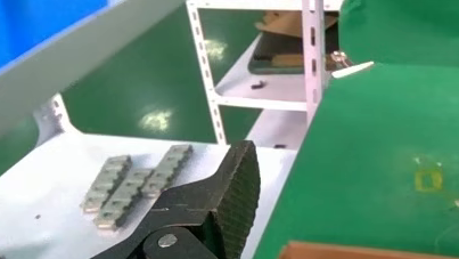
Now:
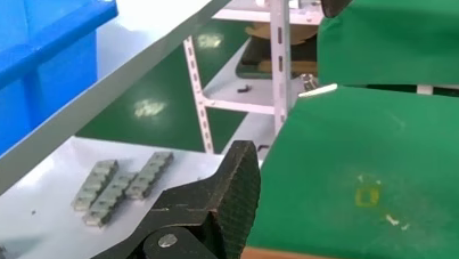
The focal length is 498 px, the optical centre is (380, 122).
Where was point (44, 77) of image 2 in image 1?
out of view
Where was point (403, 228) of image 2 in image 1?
out of view
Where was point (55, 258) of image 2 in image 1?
out of view
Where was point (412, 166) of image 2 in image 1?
out of view
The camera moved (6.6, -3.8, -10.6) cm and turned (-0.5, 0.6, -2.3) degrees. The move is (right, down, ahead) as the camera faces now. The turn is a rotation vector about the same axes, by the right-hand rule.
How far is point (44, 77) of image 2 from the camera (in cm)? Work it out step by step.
Same point in image 1: out of view, so can't triangulate
Depth: about 31.1 cm
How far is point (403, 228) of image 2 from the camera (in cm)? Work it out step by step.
Same point in image 1: out of view, so can't triangulate
Depth: about 64.8 cm
